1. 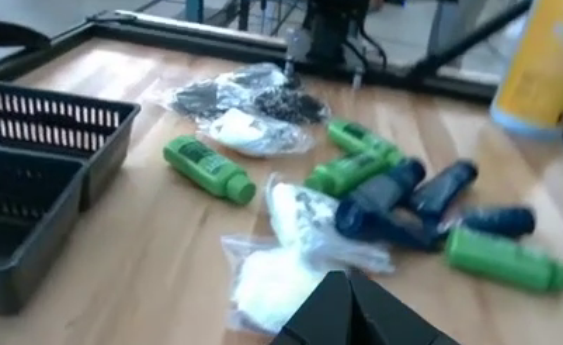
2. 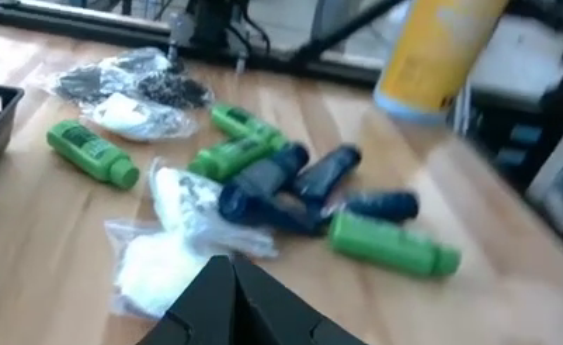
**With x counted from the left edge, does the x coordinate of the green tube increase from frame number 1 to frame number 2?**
No

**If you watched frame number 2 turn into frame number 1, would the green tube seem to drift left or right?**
Right

